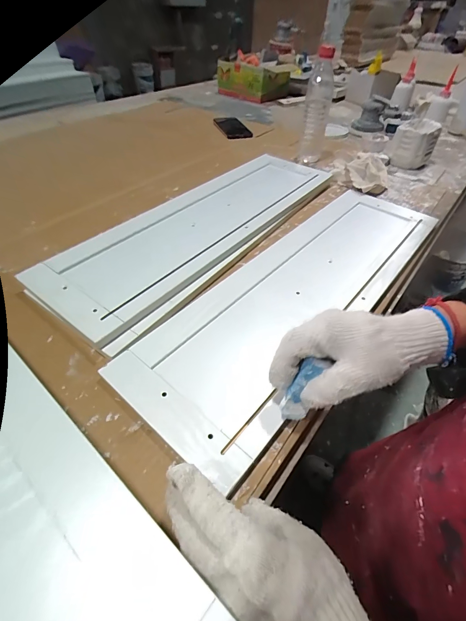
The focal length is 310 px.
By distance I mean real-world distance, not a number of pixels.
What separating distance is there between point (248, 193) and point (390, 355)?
0.49 metres

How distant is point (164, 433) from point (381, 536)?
217mm

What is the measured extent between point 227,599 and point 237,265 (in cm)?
38.0

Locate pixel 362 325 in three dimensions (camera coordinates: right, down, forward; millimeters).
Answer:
(105, 12, 250)

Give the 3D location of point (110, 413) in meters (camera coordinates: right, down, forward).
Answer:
(-0.122, 0.102, 0.308)

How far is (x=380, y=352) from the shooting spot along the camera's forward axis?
0.786 feet

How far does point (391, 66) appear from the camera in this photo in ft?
6.93

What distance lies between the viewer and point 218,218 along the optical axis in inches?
22.00

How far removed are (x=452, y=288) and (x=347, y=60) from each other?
146.3 cm

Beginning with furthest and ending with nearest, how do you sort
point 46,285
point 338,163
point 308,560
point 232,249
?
point 338,163 → point 232,249 → point 46,285 → point 308,560

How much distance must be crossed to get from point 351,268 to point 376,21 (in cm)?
207.6

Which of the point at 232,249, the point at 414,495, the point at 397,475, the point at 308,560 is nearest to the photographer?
the point at 308,560

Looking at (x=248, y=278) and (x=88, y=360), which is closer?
(x=88, y=360)

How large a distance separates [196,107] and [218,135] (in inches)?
13.62

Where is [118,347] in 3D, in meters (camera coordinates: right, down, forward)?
(-0.129, 0.041, 0.350)

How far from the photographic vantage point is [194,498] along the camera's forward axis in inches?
8.21

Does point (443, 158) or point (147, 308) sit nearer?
point (147, 308)

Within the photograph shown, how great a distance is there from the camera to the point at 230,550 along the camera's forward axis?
0.19 meters

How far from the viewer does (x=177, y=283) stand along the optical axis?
415 millimetres

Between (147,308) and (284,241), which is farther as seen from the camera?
(284,241)

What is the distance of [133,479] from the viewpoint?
0.27m

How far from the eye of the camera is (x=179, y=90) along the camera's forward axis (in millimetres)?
1328

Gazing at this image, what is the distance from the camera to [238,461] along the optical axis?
269mm
